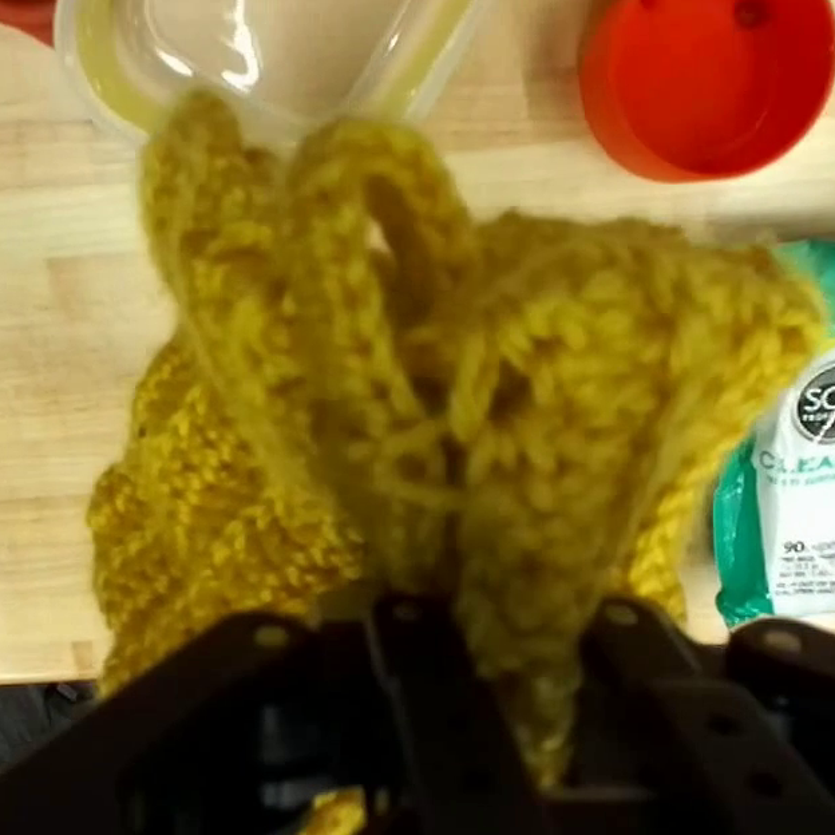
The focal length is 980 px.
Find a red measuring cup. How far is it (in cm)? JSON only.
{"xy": [709, 63], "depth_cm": 33.6}
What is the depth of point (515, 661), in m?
0.133
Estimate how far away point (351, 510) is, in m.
0.141
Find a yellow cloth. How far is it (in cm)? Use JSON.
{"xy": [454, 395], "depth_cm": 13.2}
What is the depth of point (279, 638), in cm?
11.8
